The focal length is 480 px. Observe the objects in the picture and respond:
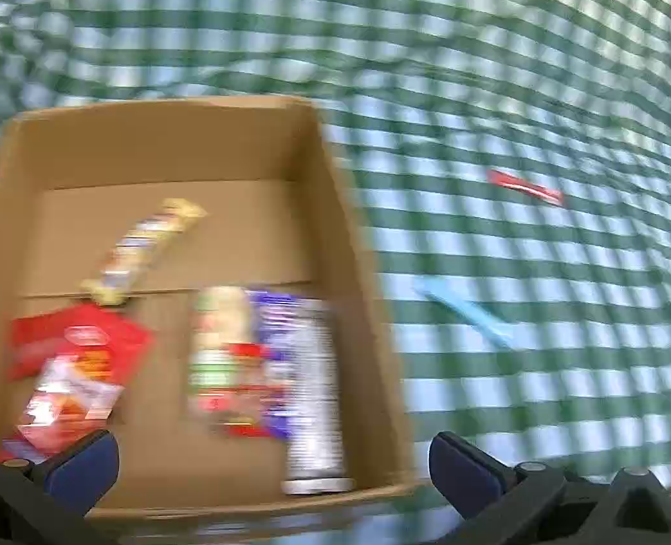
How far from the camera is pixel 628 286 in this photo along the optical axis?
547 millimetres

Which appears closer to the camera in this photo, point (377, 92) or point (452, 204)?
point (452, 204)

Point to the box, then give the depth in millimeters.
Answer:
[349, 250], 359 millimeters

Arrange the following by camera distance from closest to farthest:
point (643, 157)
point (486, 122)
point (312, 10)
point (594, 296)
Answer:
1. point (594, 296)
2. point (312, 10)
3. point (486, 122)
4. point (643, 157)

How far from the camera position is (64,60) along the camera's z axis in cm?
52.4

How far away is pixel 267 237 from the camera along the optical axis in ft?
1.47

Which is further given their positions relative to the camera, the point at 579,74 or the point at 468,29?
the point at 579,74

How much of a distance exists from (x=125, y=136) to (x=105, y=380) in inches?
9.26

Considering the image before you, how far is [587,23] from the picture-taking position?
25.87 inches

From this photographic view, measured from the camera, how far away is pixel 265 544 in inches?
12.69

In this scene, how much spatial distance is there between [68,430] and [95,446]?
219 mm

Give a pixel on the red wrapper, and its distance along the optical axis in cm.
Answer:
(526,187), 60.3 cm

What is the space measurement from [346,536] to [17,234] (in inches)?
14.73

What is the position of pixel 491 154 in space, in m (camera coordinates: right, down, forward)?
(0.218, -0.165, 0.627)

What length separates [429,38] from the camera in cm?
61.9

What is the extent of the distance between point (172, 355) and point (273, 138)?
229 millimetres

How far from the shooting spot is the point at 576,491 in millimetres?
83

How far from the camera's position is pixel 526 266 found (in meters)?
0.53

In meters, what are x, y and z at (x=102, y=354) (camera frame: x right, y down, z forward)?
(-0.168, 0.058, 0.314)
